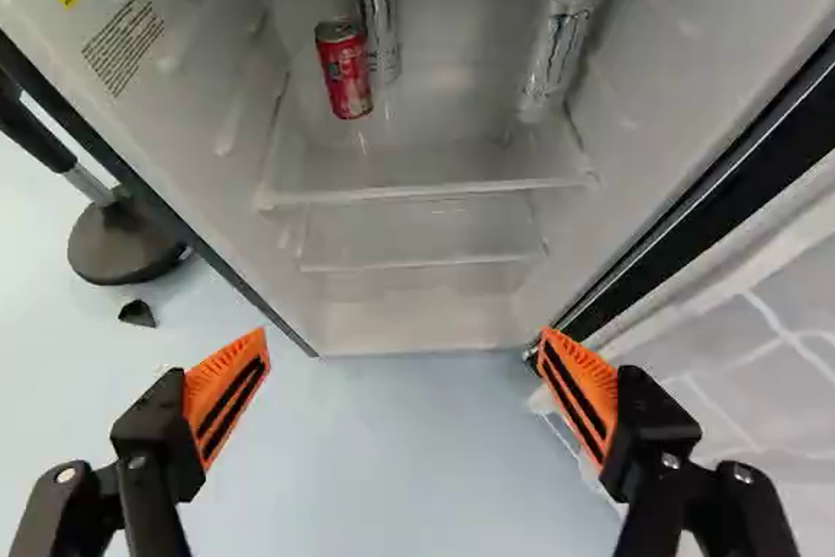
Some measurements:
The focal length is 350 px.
The width across the short red can near [345, 70] works out to 5.5cm.
In this image, the depth of the fridge near [170, 118] is roughly 26.4cm.
The z-distance from the camera to the shelf near [422, 189] is 40.0cm.
By my estimate, the slim silver can near [380, 23] is 42.6cm from the camera.
